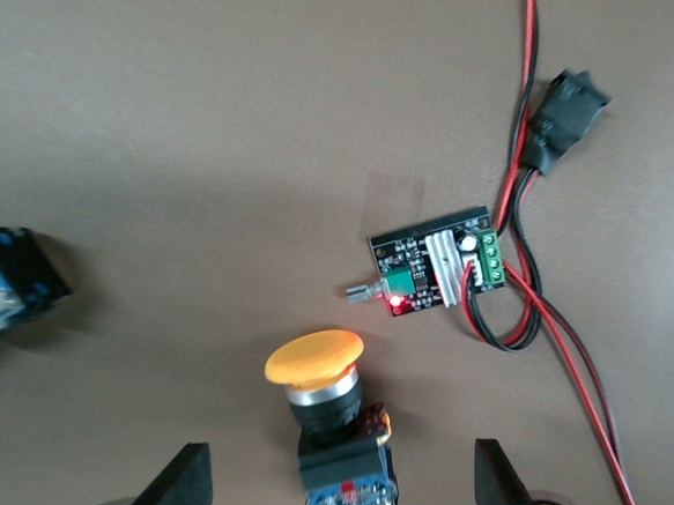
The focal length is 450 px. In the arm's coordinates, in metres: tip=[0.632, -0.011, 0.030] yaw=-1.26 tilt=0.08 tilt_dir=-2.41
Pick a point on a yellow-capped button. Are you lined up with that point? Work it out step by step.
Yellow-capped button: at (330, 432)
Spot straight below the gripper: (346, 438)
Gap right in the image: about -0.007 m
Gap up in the image: about 0.002 m
Image right, in the arm's axes = (cos(yaw), sin(yaw)) = (cos(-1.26), sin(-1.26)) = (0.306, -0.952)
Image up, in the arm's axes = (-sin(yaw), cos(yaw)) = (0.952, 0.306)
Move = gap right * image right + gap up * image up = -0.007 * (0.306, -0.952) + 0.002 * (0.952, 0.306) = (0.000, 0.007) m
Target = tip + move = (0.632, -0.011) + (0.000, 0.007) = (0.632, -0.004) m
Distance to move = sqrt(0.000^2 + 0.007^2) = 0.007 m
Lined up (within 0.02 m)? 0.007 < 0.02, so yes
